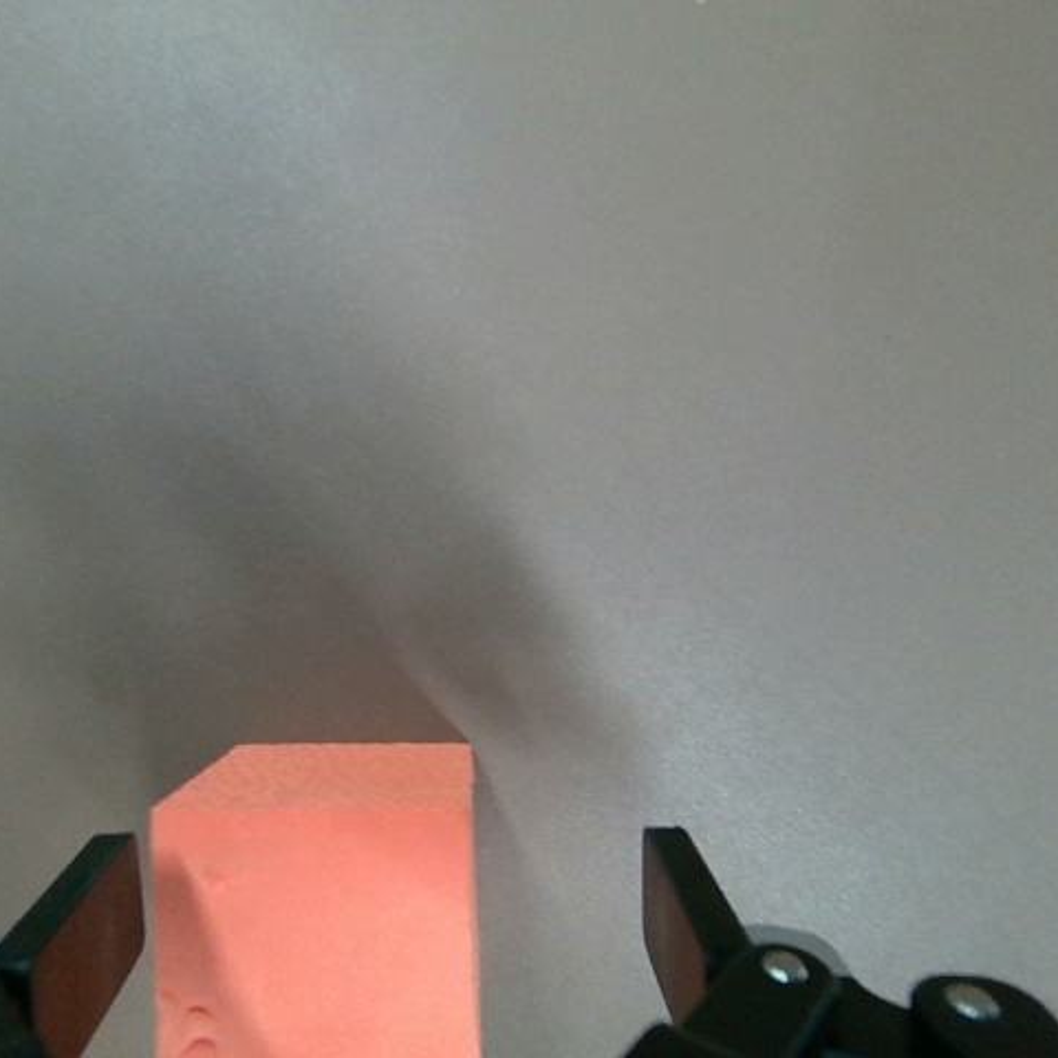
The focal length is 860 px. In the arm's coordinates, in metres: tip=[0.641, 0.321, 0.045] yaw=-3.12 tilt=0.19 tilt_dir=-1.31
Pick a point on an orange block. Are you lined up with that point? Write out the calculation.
Orange block: pixel (316, 865)
Where the gripper would land: (394, 842)
Gap right in the image ≈ -0.014 m
Gap up in the image ≈ -0.003 m
Image right, in the arm's axes = (cos(yaw), sin(yaw)) = (cos(-3.12), sin(-3.12)) = (-1.000, -0.022)
Image up, in the arm's axes = (-sin(yaw), cos(yaw)) = (0.022, -1.000)
Move = gap right * image right + gap up * image up = -0.014 * (-1.000, -0.022) + (-0.003) * (0.022, -1.000) = (0.014, 0.003) m
Target = tip + move = (0.641, 0.321) + (0.014, 0.003) = (0.655, 0.324) m
Distance to move = sqrt(0.014^2 + 0.003^2) = 0.014 m
Lined up (within 0.02 m)? 0.014 < 0.02, so yes
